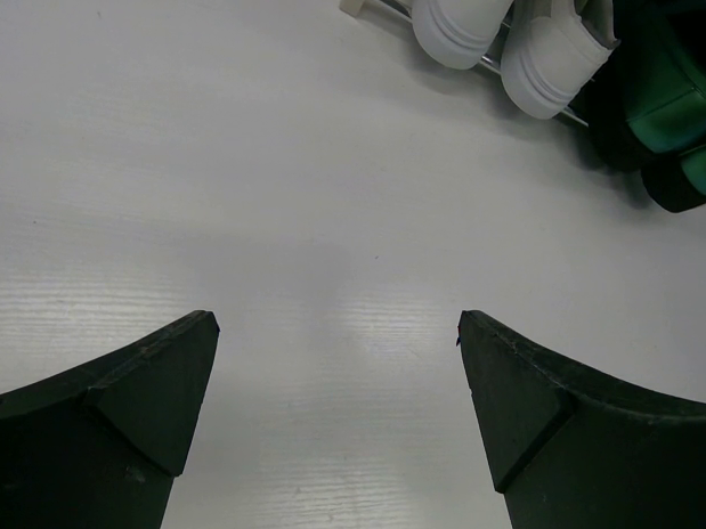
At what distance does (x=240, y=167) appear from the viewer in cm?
32.7

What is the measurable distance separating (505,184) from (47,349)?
38.3 cm

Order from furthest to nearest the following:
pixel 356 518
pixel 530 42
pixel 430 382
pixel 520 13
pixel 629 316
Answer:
pixel 629 316, pixel 520 13, pixel 530 42, pixel 430 382, pixel 356 518

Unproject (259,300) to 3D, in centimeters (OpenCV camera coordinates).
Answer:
(-6.5, 2.5, 31.2)

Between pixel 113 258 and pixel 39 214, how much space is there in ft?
0.161

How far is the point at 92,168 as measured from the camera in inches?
11.38

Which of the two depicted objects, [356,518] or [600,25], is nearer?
[356,518]

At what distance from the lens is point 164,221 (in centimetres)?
29.9

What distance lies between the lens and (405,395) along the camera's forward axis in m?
0.338

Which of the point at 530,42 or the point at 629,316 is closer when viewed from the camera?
the point at 530,42

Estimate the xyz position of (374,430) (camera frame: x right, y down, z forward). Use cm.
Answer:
(1.6, 12.1, 32.3)

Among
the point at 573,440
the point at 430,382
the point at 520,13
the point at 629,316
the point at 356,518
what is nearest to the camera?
the point at 573,440

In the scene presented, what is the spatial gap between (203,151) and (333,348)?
0.556ft

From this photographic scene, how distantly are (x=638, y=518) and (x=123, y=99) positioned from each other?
0.347m

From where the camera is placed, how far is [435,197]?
38.7 centimetres

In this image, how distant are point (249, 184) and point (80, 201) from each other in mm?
109

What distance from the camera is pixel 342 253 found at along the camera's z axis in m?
0.343

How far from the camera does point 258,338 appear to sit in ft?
1.004

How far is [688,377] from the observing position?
0.462 m

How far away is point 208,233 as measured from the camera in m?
0.308

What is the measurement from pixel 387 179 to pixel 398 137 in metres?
0.043

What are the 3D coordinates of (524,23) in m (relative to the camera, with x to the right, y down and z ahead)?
(0.151, -0.212, 0.392)

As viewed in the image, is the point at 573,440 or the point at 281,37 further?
the point at 281,37
